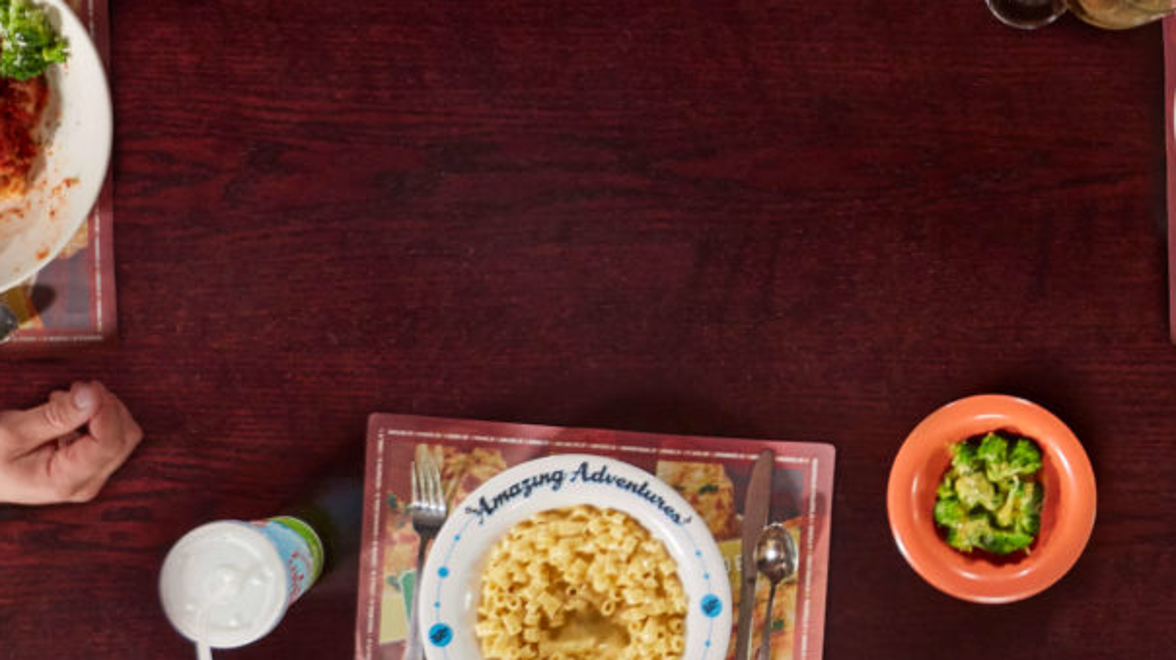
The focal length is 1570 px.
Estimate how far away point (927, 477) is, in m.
1.546
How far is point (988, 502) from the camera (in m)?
1.553
